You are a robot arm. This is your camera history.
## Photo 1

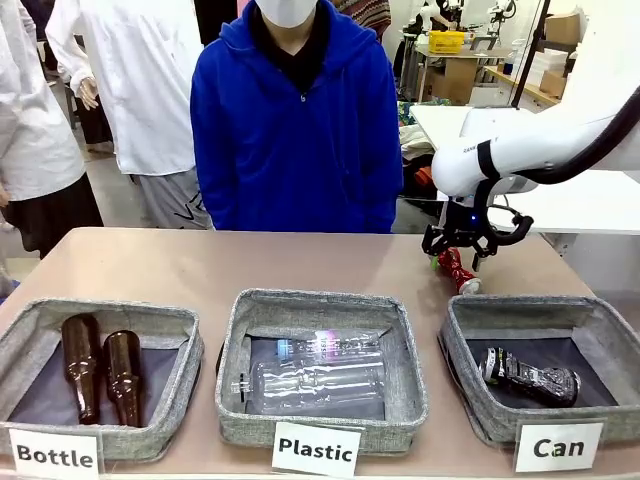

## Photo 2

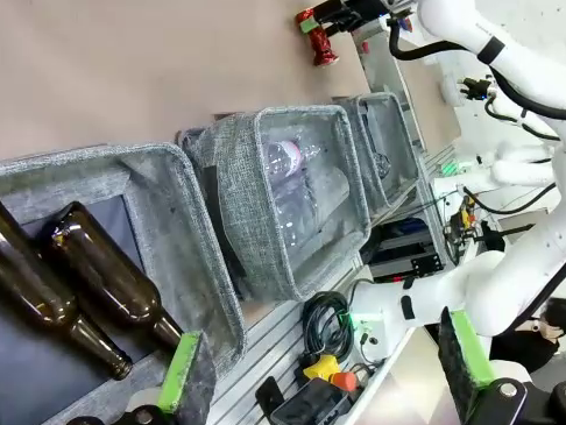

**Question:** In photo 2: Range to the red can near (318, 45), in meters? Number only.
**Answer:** 0.814

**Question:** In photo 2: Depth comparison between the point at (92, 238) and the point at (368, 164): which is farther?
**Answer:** point at (368, 164)

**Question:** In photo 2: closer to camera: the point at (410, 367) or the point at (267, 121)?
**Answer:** point at (267, 121)

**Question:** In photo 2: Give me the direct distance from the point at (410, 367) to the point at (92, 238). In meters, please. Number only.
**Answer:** 0.960

